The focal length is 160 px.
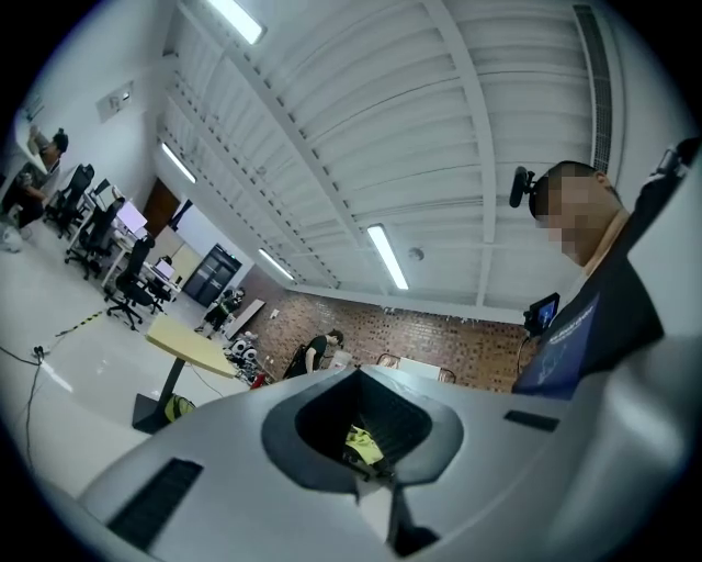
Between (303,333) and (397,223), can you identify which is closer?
(397,223)

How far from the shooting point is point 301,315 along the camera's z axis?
4292 mm

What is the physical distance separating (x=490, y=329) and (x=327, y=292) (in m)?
3.65

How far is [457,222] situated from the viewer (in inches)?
66.12

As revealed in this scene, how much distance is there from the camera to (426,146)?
1200mm

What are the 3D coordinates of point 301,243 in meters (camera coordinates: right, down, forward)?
(-1.150, -0.833, 3.383)

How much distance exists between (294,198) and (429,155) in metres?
2.05

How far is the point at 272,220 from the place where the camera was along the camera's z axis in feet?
9.33

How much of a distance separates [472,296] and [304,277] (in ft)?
14.53

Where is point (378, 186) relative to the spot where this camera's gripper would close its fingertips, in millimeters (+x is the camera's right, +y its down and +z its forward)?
(268, -1170, 1645)

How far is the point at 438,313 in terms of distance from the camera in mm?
2630

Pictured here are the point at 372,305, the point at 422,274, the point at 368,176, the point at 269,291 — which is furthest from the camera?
the point at 269,291

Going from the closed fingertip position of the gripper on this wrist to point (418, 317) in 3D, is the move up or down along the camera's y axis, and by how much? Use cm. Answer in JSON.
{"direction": "down", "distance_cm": 57.1}

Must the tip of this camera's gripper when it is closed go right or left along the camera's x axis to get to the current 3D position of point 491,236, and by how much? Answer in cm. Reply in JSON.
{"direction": "right", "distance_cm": 141.5}

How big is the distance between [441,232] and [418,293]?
143.1cm

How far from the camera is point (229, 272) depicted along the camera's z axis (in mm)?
7828

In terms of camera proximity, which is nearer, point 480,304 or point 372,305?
point 480,304

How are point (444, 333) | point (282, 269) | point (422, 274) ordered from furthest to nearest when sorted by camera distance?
point (282, 269), point (422, 274), point (444, 333)

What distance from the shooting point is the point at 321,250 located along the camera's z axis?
3.33 m

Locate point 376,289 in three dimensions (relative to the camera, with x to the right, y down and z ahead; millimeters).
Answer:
(477, 156, 3620)

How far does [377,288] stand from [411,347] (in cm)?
149.7

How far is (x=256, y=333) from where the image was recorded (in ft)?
15.74

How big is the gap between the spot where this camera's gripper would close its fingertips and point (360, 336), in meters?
3.14

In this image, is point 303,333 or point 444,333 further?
point 303,333

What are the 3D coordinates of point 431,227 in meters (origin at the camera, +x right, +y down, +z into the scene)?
(0.956, -0.682, 1.912)

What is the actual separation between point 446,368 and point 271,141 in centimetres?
394.7

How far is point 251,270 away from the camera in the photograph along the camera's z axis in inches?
352.14
